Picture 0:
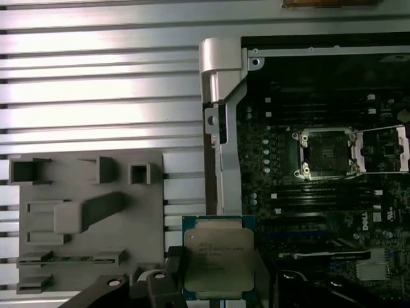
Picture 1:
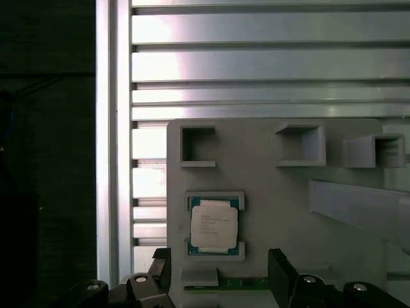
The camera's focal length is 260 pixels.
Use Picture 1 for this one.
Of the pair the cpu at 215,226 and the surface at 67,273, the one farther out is the surface at 67,273.
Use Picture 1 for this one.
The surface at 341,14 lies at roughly 263 millimeters from the camera.
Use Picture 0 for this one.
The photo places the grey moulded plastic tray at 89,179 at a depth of 384 millimeters.
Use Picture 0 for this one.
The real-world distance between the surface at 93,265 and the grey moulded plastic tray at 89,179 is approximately 130 millimeters.
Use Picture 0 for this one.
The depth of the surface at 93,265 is 377 millimeters.
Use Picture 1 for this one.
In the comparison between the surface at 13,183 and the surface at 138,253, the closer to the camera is the surface at 138,253.
